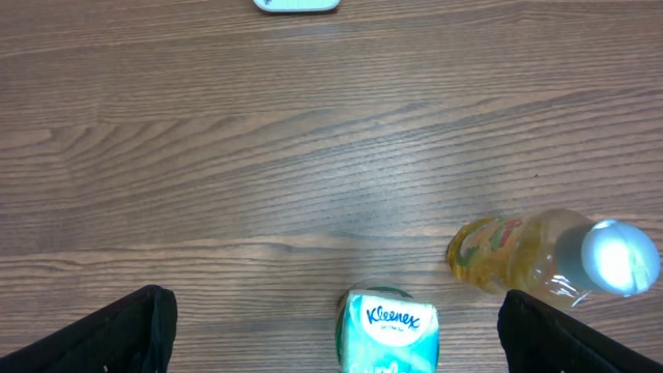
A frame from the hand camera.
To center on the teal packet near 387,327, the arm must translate right.
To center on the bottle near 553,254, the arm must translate right.
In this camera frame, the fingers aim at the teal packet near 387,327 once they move down.
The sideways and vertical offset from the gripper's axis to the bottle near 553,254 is 107 mm to the right and 27 mm down.
